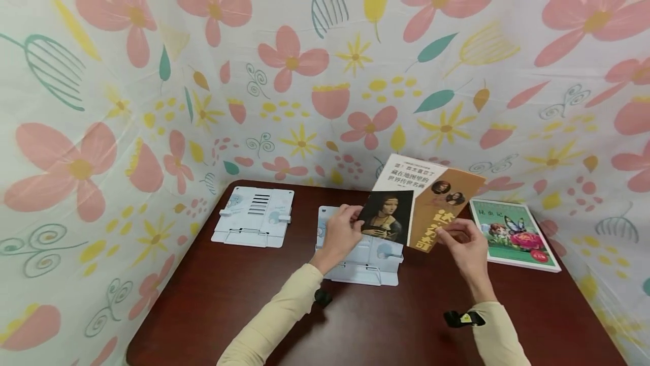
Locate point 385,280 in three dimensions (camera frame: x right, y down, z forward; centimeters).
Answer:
(17.5, 26.9, 60.2)

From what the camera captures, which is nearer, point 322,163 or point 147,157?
point 147,157

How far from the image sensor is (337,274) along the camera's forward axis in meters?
0.609

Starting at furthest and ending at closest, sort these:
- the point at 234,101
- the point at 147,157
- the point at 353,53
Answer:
1. the point at 234,101
2. the point at 353,53
3. the point at 147,157

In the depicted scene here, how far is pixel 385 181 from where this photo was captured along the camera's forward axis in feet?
1.608

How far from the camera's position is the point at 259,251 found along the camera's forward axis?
0.680 meters

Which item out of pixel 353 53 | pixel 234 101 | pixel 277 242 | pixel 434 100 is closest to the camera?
pixel 353 53

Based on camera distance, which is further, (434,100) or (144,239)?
(434,100)

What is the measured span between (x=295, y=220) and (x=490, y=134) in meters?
0.558

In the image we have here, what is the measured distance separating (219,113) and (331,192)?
1.463 ft

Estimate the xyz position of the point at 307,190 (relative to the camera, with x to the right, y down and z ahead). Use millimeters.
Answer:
(-31, 28, 843)

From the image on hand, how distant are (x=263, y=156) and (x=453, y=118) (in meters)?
0.531

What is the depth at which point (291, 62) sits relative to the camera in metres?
0.502

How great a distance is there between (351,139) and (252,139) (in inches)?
11.62

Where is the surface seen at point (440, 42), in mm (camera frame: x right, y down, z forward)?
(226, -285, 439)

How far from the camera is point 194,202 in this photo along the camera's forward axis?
0.605m

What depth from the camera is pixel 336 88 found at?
52.7 cm

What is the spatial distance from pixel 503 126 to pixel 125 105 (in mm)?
711

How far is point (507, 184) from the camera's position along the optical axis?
27.34 inches

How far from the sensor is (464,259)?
464 millimetres

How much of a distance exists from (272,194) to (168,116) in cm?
41.1

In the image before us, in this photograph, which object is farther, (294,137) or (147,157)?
(294,137)

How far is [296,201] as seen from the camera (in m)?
0.811
